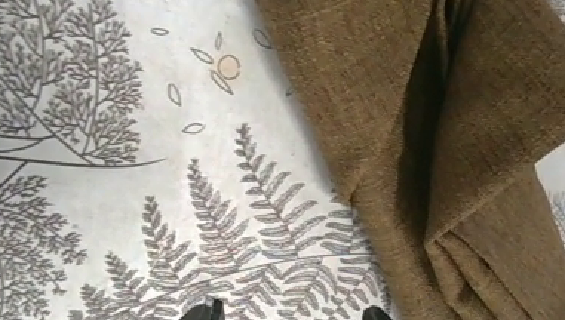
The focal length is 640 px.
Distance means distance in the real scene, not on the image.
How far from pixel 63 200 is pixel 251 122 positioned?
0.207 feet

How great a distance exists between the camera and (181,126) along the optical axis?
19.5 centimetres

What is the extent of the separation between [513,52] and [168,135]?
0.105m

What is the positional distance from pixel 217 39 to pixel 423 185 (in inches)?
3.79

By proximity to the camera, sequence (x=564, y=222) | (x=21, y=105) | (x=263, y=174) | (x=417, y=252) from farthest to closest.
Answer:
(x=564, y=222) > (x=417, y=252) > (x=263, y=174) > (x=21, y=105)

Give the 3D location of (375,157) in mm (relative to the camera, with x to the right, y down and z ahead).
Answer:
(32, 0, 217)

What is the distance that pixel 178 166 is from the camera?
197mm

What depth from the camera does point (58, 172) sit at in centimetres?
17.8

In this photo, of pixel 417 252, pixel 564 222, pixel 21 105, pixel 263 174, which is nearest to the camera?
pixel 21 105

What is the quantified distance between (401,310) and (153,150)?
12.8 centimetres

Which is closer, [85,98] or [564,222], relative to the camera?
[85,98]

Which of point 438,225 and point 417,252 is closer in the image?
point 438,225

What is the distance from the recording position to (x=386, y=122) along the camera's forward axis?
0.205 m

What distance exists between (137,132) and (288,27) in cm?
5.3

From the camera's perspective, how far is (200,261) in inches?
8.26

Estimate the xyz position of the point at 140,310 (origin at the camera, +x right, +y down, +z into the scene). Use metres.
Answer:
(-0.046, 0.048, 0.202)

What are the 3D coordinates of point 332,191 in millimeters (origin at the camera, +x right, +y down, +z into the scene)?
(19, 12, 234)

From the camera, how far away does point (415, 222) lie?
0.781 feet

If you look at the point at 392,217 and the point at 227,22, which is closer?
the point at 227,22

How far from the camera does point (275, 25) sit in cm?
18.8

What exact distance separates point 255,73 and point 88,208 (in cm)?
6.6

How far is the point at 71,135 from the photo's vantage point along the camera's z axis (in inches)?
6.99

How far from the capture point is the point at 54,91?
172 millimetres
